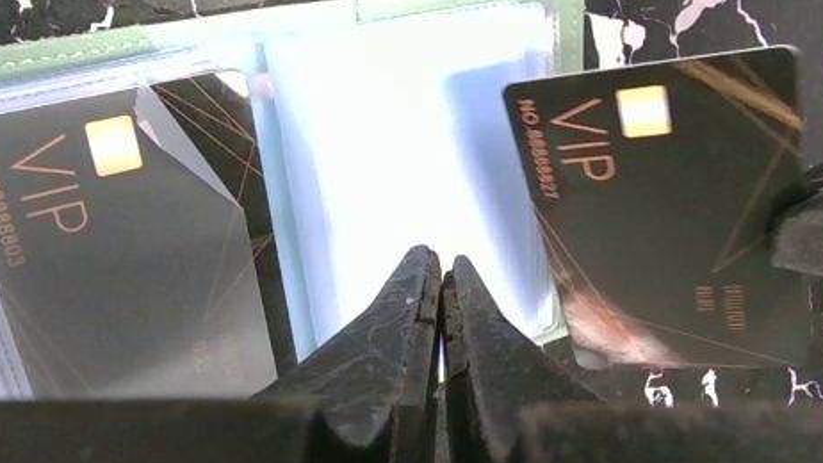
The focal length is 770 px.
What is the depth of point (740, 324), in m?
0.165
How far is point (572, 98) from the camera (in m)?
0.147
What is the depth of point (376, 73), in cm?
17.2
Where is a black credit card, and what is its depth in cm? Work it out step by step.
Location: (656, 143)
Edges: (544, 236), (775, 207)
Size in pixels = √((775 − 544)² + (236 − 207)²) = 233 px
True size ≈ 4.6 cm
Depth = focal length × true size / size in pixels = 770 × 4.6 / 233 = 15.2 cm
